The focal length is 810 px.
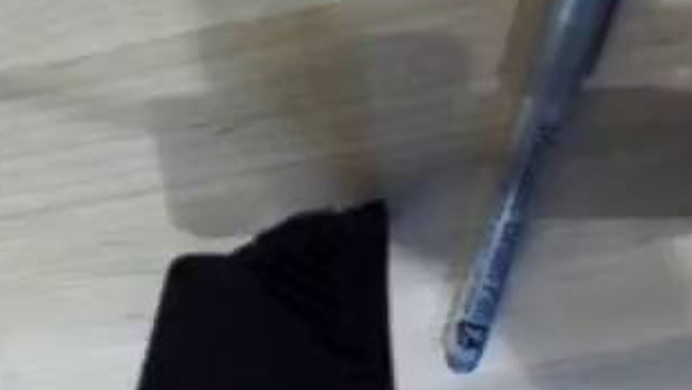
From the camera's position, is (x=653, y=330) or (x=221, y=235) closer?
(x=221, y=235)

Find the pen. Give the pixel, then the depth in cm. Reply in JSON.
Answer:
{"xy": [546, 88], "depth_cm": 17.4}

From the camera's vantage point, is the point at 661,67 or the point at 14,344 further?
the point at 14,344

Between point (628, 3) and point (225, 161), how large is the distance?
9.7cm

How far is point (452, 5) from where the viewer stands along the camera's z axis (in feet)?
0.550

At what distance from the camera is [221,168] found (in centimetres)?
19.3

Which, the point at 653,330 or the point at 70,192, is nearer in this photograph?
the point at 70,192

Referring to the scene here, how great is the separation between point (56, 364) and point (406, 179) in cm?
11.7

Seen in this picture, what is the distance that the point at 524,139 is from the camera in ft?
0.607

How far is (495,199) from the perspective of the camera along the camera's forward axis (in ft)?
0.663

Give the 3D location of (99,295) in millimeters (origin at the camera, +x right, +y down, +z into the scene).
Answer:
(-66, 27, 219)

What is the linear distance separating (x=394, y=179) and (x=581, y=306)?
3.03 inches

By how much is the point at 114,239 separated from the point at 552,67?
0.376 feet

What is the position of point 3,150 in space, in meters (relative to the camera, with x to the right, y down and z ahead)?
(-0.077, -0.010, 0.185)

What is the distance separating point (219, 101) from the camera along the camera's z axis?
18.0 cm

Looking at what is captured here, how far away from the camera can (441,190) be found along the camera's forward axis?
202mm

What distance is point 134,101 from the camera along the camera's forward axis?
0.179 meters

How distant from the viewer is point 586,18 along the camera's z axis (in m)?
0.161
